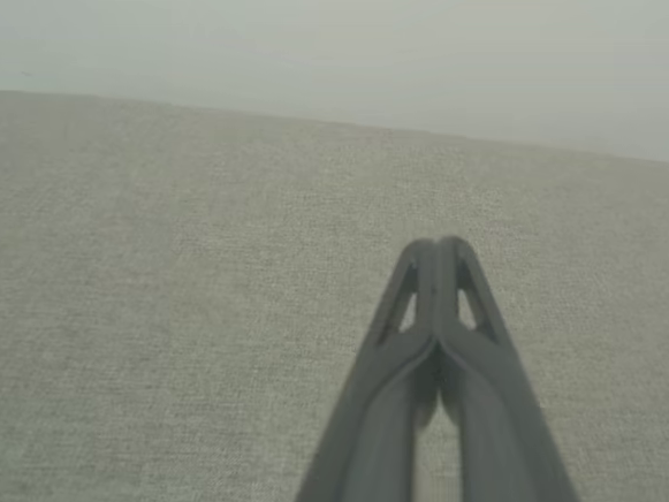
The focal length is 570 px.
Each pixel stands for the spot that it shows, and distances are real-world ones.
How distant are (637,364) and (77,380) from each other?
0.780 ft

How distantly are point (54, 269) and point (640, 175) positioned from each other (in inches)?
15.58

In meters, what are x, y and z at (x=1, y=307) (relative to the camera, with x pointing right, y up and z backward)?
(-0.138, -0.024, -0.273)

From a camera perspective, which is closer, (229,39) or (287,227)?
(287,227)

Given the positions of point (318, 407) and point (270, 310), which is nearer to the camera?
point (318, 407)

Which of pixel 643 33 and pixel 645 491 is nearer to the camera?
pixel 645 491

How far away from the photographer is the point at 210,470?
213 millimetres

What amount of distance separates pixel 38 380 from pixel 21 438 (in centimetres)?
2.5

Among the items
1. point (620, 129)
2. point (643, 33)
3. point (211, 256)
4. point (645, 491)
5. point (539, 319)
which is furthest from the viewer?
point (620, 129)

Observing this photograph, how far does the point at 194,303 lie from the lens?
0.276 meters

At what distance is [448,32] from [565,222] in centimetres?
32.8

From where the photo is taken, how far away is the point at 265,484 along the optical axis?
20.9 cm

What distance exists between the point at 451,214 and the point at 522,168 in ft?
0.333

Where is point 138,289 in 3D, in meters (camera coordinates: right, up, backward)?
(-0.086, -0.017, -0.282)

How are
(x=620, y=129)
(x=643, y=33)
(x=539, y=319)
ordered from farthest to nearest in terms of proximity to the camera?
(x=620, y=129), (x=643, y=33), (x=539, y=319)

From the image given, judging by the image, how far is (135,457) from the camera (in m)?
0.217

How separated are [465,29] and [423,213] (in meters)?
0.335

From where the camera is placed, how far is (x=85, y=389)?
239 millimetres

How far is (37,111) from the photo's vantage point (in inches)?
17.73

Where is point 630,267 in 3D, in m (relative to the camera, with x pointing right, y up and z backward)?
(0.173, -0.011, -0.307)

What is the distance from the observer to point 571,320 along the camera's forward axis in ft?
0.888

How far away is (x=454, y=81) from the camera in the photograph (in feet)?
2.027

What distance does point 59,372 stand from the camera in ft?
0.806
